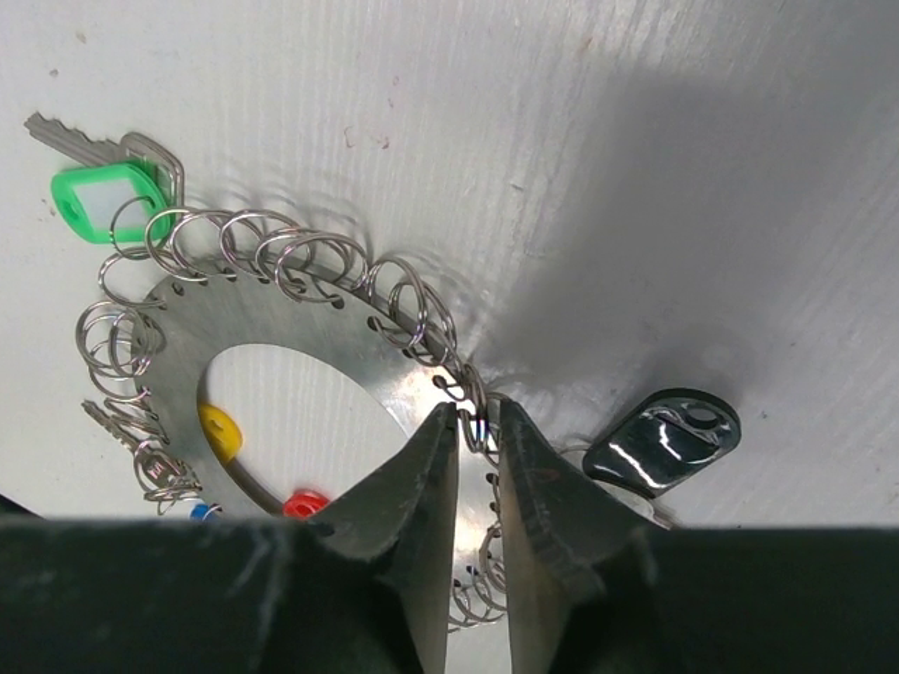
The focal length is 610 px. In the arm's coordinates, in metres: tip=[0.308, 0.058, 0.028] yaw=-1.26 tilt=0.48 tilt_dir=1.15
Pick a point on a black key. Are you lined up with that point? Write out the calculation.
Black key: at (663, 440)
Going straight down, the gripper lands at: (494, 387)
Gap right in the image ~ 0.044 m
Gap up in the image ~ 0.000 m
Image right, in the arm's axes = (cos(yaw), sin(yaw)) = (cos(-1.26), sin(-1.26)) = (0.306, -0.952)
Image up, in the arm's axes = (-sin(yaw), cos(yaw)) = (0.952, 0.306)
Move = gap right * image right + gap up * image up = 0.044 * (0.306, -0.952) + 0.000 * (0.952, 0.306) = (0.013, -0.042) m
New position = tip + move = (0.308, 0.058) + (0.013, -0.042) = (0.321, 0.016) m
Length of the move = sqrt(0.013**2 + (-0.042)**2) = 0.044 m
Lined up (within 0.02 m)? 0.044 >= 0.02, so no
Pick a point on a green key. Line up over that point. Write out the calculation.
Green key: at (104, 197)
Going straight down, the gripper lands at: (494, 387)
Gap right in the image ~ -0.116 m
Gap up in the image ~ 0.040 m
Image right, in the arm's axes = (cos(yaw), sin(yaw)) = (cos(-1.26), sin(-1.26)) = (0.306, -0.952)
Image up, in the arm's axes = (-sin(yaw), cos(yaw)) = (0.952, 0.306)
Move = gap right * image right + gap up * image up = -0.116 * (0.306, -0.952) + 0.040 * (0.952, 0.306) = (0.003, 0.123) m
New position = tip + move = (0.308, 0.058) + (0.003, 0.123) = (0.311, 0.181) m
Length of the move = sqrt(0.003**2 + 0.123**2) = 0.123 m
Lined up before moving (within 0.02 m)? 0.123 >= 0.02, so no
